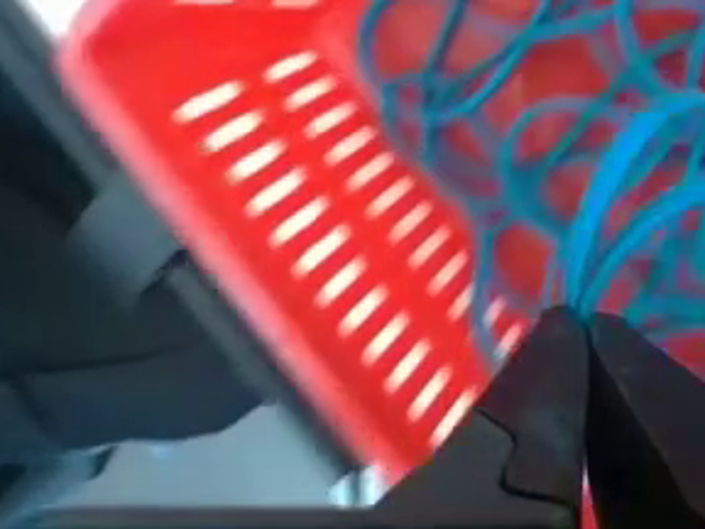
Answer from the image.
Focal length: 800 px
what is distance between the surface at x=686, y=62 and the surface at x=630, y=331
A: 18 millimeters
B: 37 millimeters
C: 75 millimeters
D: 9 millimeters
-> C: 75 millimeters
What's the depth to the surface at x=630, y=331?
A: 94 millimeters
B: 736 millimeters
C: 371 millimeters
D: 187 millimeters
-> A: 94 millimeters
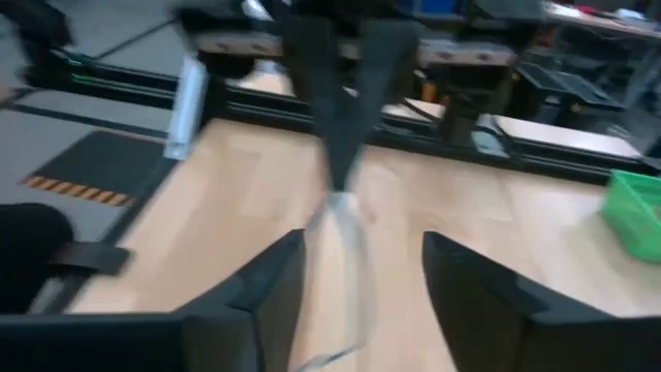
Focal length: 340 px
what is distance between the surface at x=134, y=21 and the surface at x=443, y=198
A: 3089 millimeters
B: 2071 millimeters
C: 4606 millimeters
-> A: 3089 millimeters
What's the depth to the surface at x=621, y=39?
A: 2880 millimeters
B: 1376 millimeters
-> A: 2880 millimeters
